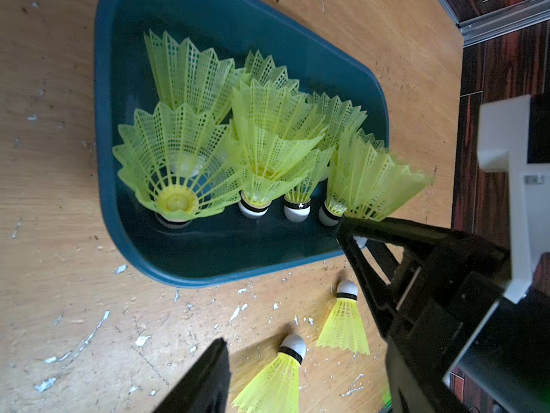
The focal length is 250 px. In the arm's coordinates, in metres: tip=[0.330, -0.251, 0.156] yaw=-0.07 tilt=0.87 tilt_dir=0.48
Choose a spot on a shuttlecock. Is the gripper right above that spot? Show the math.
Shuttlecock: pixel (344, 332)
Going straight down, the gripper lands at: (209, 291)
Gap right in the image ≈ 0.168 m
Gap up in the image ≈ -0.099 m
Image right, in the arm's axes = (cos(yaw), sin(yaw)) = (cos(-0.07), sin(-0.07)) = (0.998, -0.070)
Image up, in the arm's axes = (-sin(yaw), cos(yaw)) = (0.070, 0.998)
Move = gap right * image right + gap up * image up = 0.168 * (0.998, -0.070) + (-0.099) * (0.070, 0.998) = (0.161, -0.111) m
New position = tip + move = (0.330, -0.251) + (0.161, -0.111) = (0.491, -0.362) m
Length of the move = sqrt(0.161^2 + (-0.111)^2) = 0.196 m
Lined up (within 0.02 m)? 0.196 >= 0.02, so no
